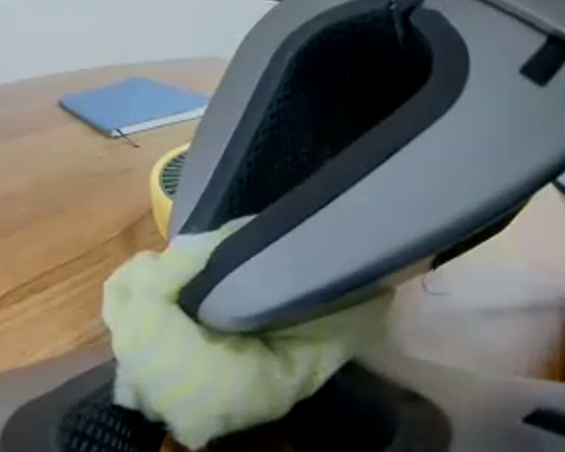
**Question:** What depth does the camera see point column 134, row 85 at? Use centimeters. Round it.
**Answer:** 40

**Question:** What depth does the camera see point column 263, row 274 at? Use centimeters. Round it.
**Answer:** 7

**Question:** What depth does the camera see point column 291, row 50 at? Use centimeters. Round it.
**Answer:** 9

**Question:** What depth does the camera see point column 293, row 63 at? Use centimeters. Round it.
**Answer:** 9

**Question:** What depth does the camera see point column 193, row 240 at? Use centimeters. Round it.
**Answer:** 8

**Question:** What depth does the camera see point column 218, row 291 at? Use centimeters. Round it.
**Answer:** 8

